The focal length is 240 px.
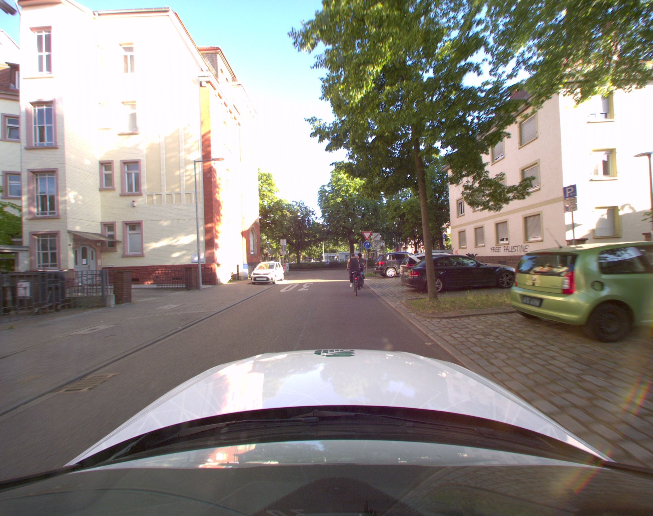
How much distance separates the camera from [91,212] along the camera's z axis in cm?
1549

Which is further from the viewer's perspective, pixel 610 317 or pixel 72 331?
pixel 72 331

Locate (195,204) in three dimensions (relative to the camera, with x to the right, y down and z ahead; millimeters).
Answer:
(-8814, -3366, 15937)

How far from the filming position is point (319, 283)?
14959 mm

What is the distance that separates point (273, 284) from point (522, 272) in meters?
13.5

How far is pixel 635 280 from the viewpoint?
3.69 meters

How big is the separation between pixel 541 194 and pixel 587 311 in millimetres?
14132

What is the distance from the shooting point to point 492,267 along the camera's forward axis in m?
9.06

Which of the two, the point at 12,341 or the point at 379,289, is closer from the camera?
the point at 12,341

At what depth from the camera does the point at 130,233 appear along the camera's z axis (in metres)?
16.1

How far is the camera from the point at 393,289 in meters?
10.5

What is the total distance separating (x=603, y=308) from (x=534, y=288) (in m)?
0.89

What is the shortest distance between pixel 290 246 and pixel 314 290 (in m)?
30.8

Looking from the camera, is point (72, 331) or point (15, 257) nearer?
point (72, 331)

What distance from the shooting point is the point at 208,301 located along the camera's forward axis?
9.31 meters

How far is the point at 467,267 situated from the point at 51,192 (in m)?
24.3

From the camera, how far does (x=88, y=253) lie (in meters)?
15.4

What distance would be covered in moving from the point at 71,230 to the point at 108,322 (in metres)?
12.4

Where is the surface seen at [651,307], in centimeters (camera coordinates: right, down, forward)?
(478, 75, 364)

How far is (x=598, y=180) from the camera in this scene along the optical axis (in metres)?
12.8

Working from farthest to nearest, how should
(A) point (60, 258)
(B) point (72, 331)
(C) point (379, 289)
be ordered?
(A) point (60, 258)
(C) point (379, 289)
(B) point (72, 331)

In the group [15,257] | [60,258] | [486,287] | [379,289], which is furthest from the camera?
[15,257]

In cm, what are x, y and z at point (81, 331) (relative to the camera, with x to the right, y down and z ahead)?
(-576, 170, 563)
